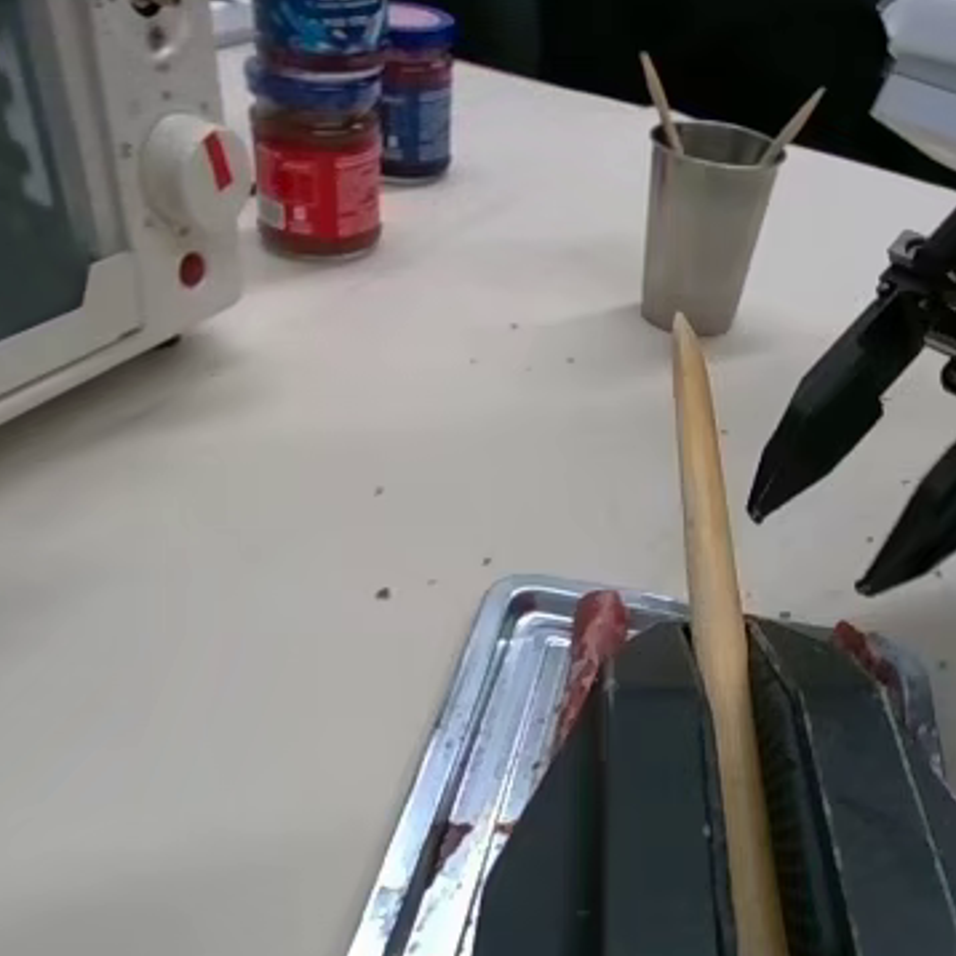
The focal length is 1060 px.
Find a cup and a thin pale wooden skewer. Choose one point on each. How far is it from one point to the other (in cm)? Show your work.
Cup: pixel (708, 196), depth: about 46.8 cm
Thin pale wooden skewer: pixel (767, 161), depth: about 46.9 cm
Gap in the image plane: about 3.1 cm
Depth gap = 46.9 - 46.8 = 0.1 cm
Total distance = sqrt(gap in the image plane^2 + depth gap^2) = sqrt(3.1^2 + 0.1^2) = 3.1 cm
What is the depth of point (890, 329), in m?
0.305
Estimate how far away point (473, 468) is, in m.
0.409
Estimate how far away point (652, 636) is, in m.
0.089
